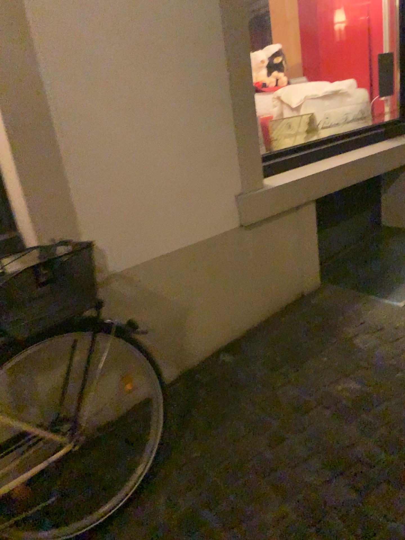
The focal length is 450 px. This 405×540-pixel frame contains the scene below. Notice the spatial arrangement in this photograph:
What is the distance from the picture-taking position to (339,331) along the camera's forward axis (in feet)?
7.42

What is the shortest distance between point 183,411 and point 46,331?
86 centimetres

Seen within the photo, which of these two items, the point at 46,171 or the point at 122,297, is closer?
the point at 46,171

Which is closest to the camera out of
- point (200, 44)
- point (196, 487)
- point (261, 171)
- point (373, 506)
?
point (373, 506)

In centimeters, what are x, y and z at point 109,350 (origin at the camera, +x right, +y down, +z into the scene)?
(-38, 36, 185)

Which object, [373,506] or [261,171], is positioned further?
[261,171]

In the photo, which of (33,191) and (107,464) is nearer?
(33,191)

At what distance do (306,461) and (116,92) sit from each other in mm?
1509

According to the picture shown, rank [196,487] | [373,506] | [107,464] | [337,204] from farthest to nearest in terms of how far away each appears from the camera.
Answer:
[337,204] → [107,464] → [196,487] → [373,506]

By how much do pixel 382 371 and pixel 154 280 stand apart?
1063 mm

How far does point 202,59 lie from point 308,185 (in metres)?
0.92

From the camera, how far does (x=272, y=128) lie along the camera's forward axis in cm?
308

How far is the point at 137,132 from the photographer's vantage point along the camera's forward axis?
1.77m

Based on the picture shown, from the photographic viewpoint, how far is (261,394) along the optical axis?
194 cm

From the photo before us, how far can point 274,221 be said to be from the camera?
2.38 metres

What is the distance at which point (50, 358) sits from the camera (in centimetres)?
167

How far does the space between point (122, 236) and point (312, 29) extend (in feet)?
10.2

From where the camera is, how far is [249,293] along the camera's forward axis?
2357 mm

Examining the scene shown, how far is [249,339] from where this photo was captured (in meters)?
2.33

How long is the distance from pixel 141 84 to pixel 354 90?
229 centimetres

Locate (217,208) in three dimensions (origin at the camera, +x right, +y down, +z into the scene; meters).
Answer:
(0.07, -0.26, 2.12)

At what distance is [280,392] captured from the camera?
1925 mm

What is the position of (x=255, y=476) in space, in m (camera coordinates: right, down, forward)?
(0.19, 0.74, 1.55)
